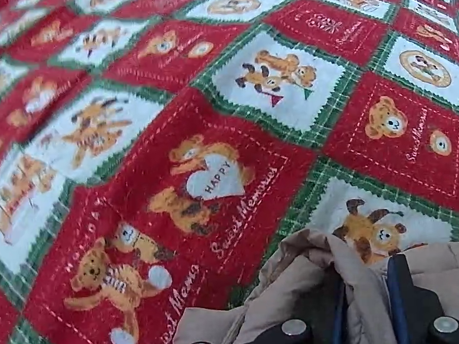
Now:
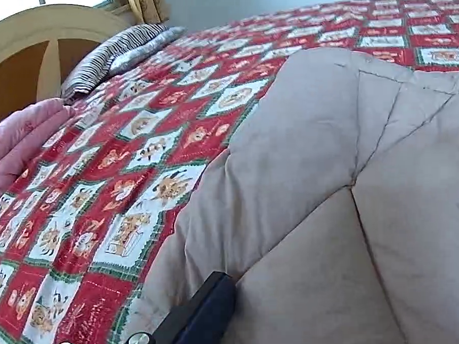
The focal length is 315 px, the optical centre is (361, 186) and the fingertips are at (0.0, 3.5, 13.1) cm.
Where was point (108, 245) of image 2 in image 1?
out of view
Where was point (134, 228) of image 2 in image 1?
[28, 188]
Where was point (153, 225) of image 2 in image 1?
[53, 199]
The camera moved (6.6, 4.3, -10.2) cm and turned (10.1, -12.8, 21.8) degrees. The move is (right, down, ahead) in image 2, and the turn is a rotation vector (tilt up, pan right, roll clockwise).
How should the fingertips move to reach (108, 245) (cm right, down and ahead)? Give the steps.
In image 1: out of view, so can't triangulate
Depth by eye ≈ 21.1 cm
Right of the camera ≈ -22.7 cm
Down from the camera ≈ 5.3 cm
From the fingertips = (right, down, depth) − fingertips = (-22.7, 5.3, 21.1) − (0.0, 3.5, 13.1) = (-22.7, 1.8, 8.0) cm
Between the fingers? no
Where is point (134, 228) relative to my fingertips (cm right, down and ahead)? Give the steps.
In image 1: (28, 188)
Lens distortion: too large to triangulate
Depth by eye ≈ 22.3 cm
Right of the camera ≈ -20.1 cm
Down from the camera ≈ 3.7 cm
From the fingertips = (right, down, depth) − fingertips = (-20.1, 3.7, 22.3) − (0.0, 3.5, 13.1) = (-20.1, 0.2, 9.2) cm
Between the fingers? no
